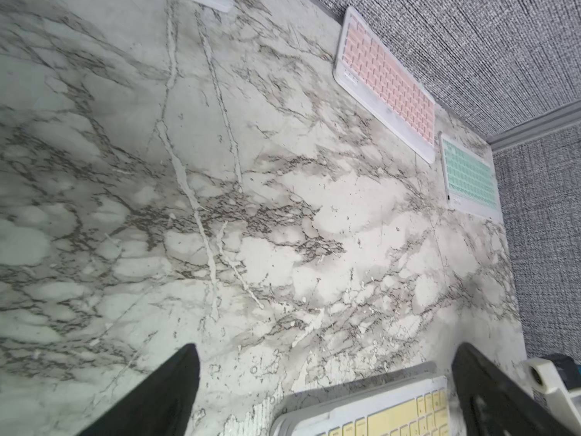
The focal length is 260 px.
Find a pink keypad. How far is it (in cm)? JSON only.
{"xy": [367, 57], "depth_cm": 41.1}
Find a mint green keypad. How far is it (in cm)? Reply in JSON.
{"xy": [470, 174], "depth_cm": 57.2}
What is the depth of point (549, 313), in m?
0.615
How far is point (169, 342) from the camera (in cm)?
18.2
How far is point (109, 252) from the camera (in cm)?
17.1
